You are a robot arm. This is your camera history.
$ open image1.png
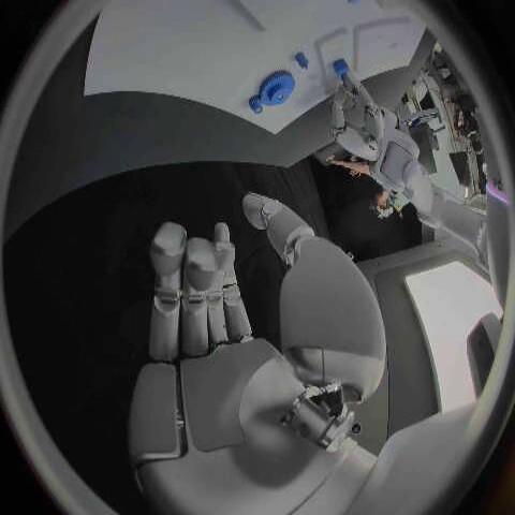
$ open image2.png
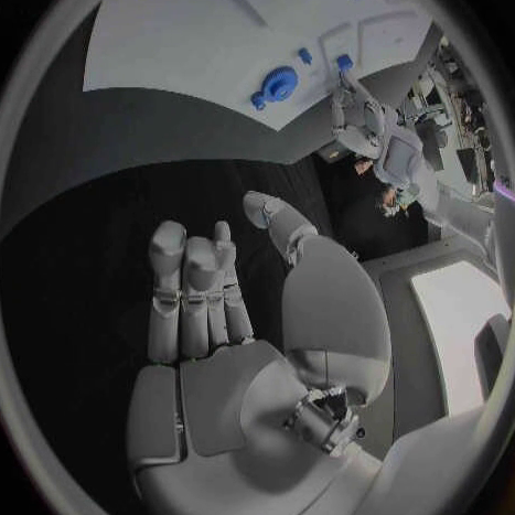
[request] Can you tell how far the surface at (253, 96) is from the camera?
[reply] 0.182 m.
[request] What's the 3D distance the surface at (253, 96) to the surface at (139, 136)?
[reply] 0.175 m.
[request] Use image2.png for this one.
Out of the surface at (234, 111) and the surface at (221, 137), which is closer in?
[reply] The surface at (234, 111).
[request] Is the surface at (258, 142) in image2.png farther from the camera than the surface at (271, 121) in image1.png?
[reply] Yes.
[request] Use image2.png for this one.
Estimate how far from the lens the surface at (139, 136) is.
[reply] 0.138 m.
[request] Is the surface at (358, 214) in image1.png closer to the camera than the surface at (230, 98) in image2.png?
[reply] No.
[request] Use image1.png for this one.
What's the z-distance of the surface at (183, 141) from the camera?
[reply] 0.206 m.
